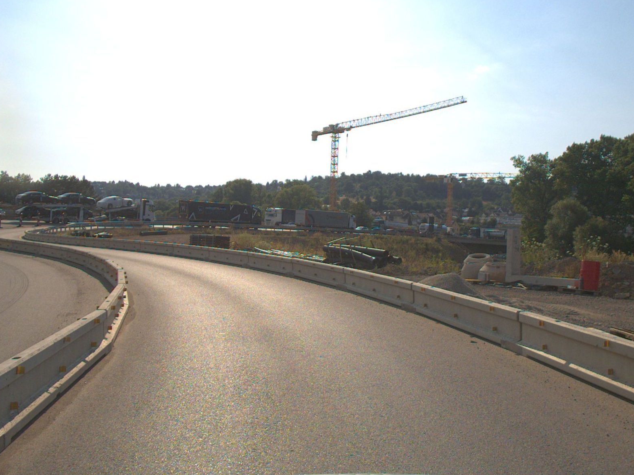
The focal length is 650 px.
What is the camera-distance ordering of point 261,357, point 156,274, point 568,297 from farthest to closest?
point 156,274, point 568,297, point 261,357

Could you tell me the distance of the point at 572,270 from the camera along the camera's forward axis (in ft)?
73.1

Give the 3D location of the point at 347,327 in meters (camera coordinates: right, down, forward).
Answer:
(0.49, 1.35, 10.27)

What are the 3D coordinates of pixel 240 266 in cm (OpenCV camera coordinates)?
(-273, 101, 2355)

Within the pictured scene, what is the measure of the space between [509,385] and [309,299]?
7.88 metres

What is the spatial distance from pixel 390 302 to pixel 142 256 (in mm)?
19529

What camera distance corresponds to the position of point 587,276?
849 inches

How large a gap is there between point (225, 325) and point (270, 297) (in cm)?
424

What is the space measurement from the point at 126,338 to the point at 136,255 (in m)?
21.8

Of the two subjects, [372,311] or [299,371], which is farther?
[372,311]

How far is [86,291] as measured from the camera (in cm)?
1606

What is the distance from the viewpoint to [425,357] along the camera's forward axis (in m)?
7.84

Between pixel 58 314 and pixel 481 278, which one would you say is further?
pixel 481 278

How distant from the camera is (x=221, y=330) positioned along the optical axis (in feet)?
32.9

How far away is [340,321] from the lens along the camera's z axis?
35.8 feet

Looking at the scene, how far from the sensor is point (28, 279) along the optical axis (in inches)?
773

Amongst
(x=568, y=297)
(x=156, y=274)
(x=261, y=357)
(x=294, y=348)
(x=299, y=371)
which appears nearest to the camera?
(x=299, y=371)

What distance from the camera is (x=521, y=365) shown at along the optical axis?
7402 millimetres

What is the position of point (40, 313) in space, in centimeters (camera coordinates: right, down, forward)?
(-504, 133, 1208)

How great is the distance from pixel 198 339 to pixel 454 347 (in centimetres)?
355

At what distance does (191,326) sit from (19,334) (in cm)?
250

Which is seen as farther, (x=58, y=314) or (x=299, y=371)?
(x=58, y=314)

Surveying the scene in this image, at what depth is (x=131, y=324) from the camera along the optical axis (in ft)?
35.2
